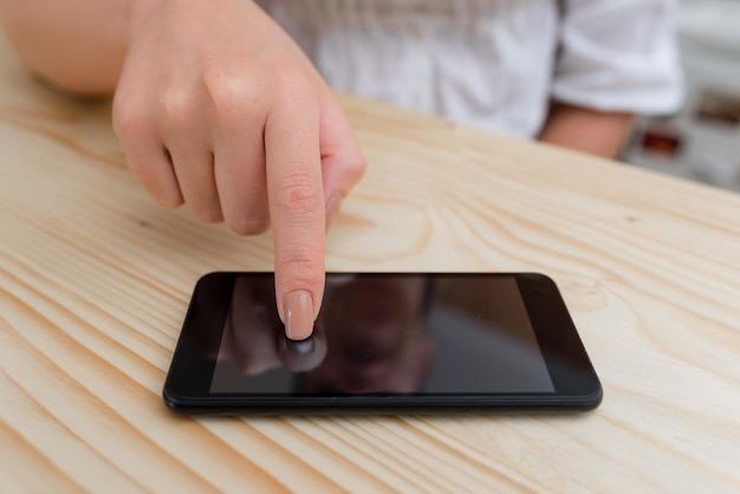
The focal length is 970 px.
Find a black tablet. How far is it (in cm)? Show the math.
Location: (384, 348)
Edge pixels: (175, 351), (583, 348)
Apparent size = sqrt((583 - 175)^2 + (351 - 348)^2) = 408 px
True size ≈ 14.3 cm
Depth = focal length * true size / apparent size = 970 * 14.3 / 408 = 34.0 cm
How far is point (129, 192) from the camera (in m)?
0.44
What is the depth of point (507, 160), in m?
0.48
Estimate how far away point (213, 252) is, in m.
0.40
